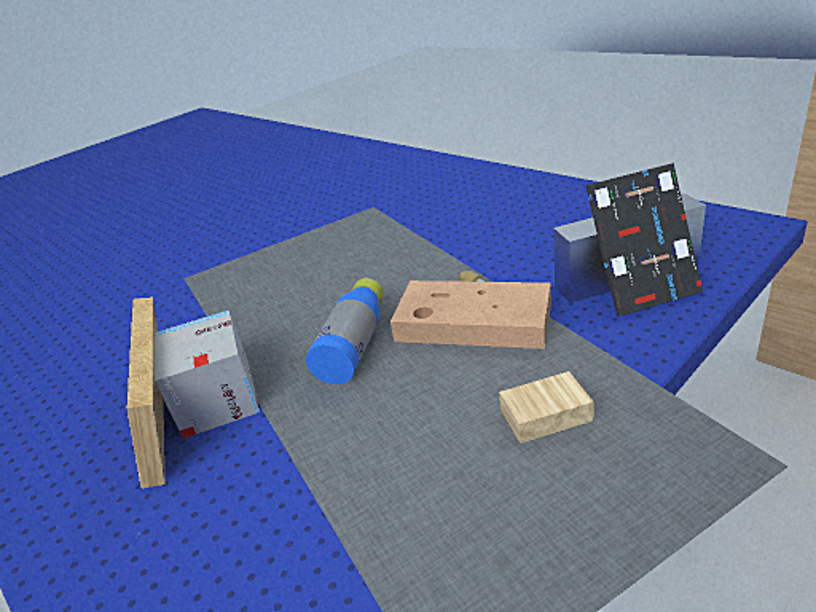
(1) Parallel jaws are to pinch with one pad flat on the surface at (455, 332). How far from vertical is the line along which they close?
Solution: 89°
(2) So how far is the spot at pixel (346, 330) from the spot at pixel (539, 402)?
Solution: 173 millimetres
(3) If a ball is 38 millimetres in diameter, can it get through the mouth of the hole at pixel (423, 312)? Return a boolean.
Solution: false
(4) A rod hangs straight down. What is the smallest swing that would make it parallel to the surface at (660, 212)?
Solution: 29°
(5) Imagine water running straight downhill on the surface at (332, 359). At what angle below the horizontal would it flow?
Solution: 90°
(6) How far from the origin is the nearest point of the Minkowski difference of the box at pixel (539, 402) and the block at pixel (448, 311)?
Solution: 56 millimetres
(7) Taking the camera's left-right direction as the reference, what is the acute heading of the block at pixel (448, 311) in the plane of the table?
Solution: 15°
